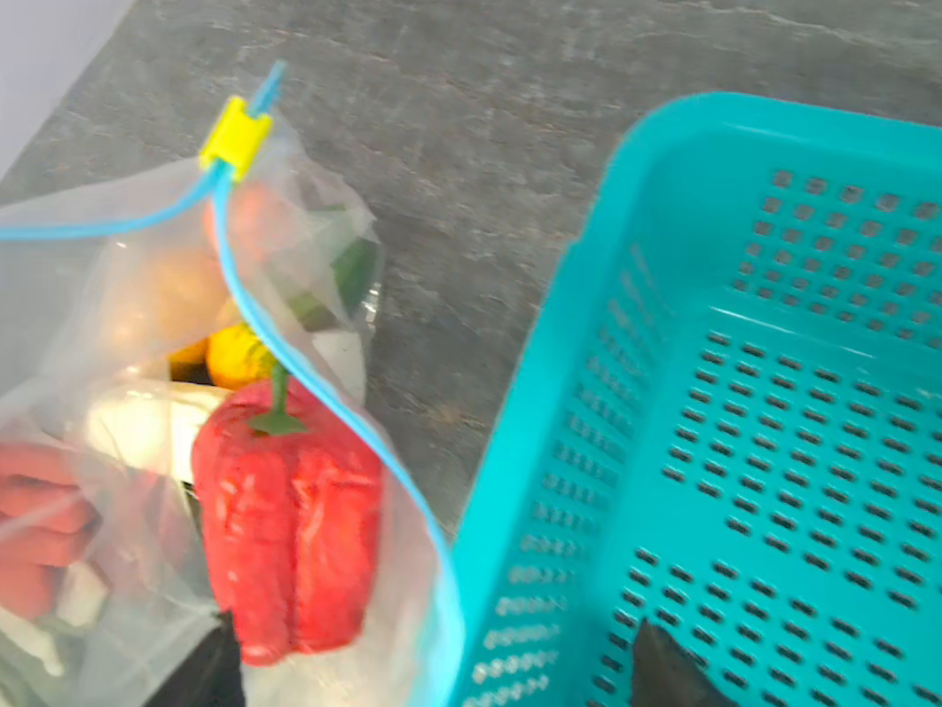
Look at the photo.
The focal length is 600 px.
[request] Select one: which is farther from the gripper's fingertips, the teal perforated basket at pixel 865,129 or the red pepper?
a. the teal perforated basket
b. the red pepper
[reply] a. the teal perforated basket
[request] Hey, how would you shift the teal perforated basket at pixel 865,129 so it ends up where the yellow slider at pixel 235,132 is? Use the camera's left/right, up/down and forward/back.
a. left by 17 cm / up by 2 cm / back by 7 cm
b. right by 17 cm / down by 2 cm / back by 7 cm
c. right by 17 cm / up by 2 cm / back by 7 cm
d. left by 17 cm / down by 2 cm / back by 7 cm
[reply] d. left by 17 cm / down by 2 cm / back by 7 cm
